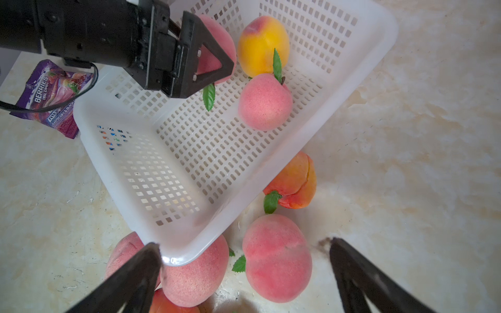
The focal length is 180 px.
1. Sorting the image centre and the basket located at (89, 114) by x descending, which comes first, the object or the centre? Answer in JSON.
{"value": "the centre"}
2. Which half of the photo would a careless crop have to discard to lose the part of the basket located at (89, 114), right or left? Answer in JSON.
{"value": "left"}
